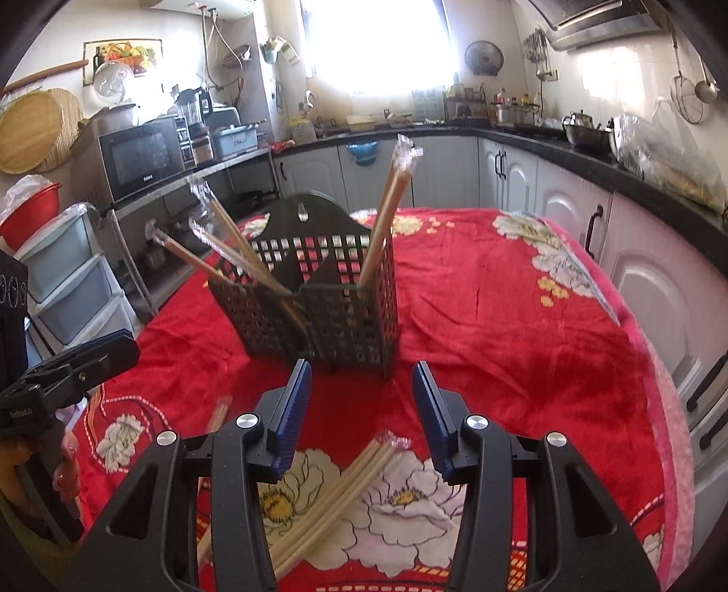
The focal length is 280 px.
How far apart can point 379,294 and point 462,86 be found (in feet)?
6.787

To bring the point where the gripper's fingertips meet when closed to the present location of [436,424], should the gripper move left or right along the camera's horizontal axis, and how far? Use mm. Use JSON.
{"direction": "right", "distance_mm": 22}

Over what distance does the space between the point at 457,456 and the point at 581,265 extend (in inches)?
17.71

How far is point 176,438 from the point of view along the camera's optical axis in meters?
0.062

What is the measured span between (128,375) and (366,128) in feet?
6.334

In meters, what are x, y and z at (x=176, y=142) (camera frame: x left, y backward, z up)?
(0.771, -0.832, 0.650)

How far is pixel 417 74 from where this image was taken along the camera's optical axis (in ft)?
5.095

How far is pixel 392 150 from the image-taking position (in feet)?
4.717

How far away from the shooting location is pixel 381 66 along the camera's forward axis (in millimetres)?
1568

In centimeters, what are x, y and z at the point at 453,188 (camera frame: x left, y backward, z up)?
(-54.1, -150.4, 65.8)

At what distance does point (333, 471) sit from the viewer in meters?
0.190

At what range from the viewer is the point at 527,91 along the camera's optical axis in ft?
4.357

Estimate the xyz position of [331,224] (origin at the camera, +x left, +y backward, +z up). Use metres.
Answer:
(0.030, -0.260, 0.071)

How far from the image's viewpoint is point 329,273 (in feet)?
0.870

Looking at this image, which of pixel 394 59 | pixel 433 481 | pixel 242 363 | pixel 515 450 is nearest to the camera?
pixel 515 450

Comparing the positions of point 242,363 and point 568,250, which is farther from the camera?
point 568,250

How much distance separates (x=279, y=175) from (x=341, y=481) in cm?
179.4

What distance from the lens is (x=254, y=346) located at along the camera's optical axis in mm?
302

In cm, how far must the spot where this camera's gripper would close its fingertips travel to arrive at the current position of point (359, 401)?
12.7

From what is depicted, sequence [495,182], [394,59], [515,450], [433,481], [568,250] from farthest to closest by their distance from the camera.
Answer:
[394,59]
[495,182]
[568,250]
[433,481]
[515,450]

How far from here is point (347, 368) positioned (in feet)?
0.907

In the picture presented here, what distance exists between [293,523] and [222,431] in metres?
0.154

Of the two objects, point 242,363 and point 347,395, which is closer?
point 347,395

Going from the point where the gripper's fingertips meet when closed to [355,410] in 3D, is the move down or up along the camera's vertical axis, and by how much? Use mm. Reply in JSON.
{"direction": "down", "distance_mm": 62}

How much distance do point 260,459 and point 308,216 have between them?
0.234 meters

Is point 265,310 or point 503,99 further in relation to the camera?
point 503,99

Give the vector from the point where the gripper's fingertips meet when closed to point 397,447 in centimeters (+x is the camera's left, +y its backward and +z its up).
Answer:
(-2.7, -7.0, -8.2)
